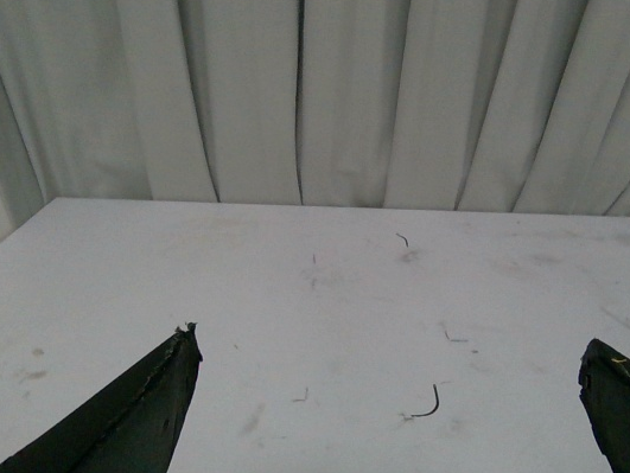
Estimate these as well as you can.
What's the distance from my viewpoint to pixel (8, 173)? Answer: 62.9 cm
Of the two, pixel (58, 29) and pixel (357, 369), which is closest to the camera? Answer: Pixel (357, 369)
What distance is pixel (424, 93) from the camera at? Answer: 57.3 cm
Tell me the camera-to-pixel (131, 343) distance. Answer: 46.4 cm
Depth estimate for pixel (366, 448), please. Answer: 36.2 cm
